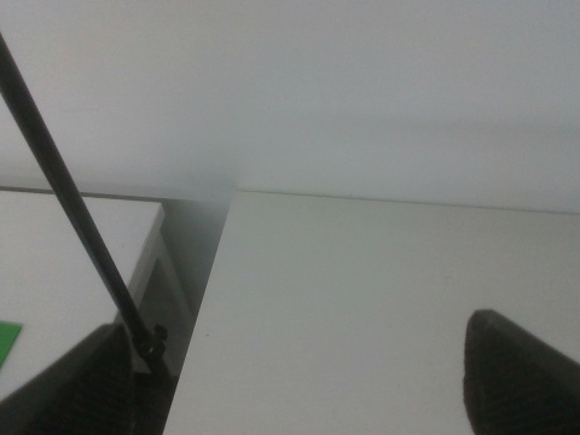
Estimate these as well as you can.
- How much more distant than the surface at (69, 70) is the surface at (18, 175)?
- 169 millimetres.
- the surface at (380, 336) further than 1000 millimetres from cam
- No.
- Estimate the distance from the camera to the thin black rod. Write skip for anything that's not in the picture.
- 428 millimetres.
